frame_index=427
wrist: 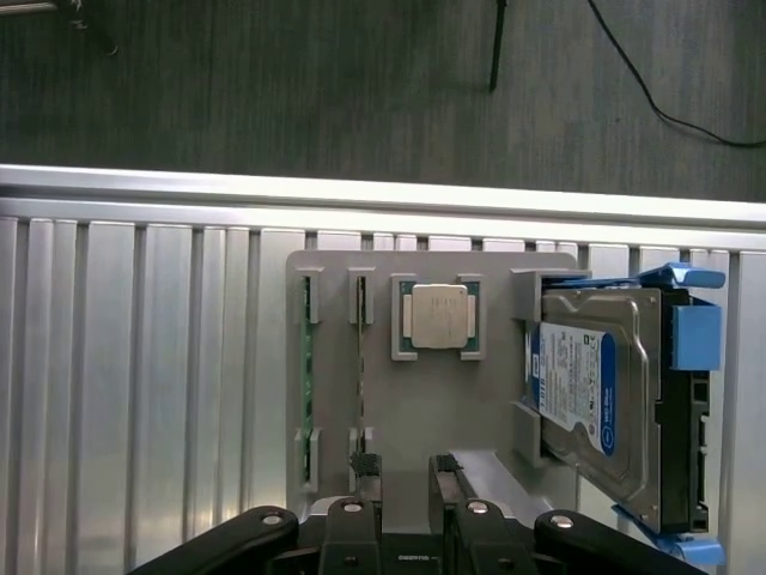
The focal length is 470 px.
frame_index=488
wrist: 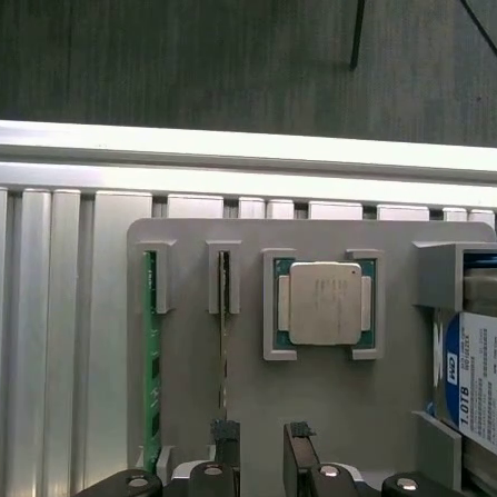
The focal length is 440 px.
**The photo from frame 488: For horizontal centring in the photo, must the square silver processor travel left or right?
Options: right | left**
left

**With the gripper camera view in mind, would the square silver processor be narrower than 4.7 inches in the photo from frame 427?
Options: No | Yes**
Yes

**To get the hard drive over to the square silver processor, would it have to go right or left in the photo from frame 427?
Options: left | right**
left

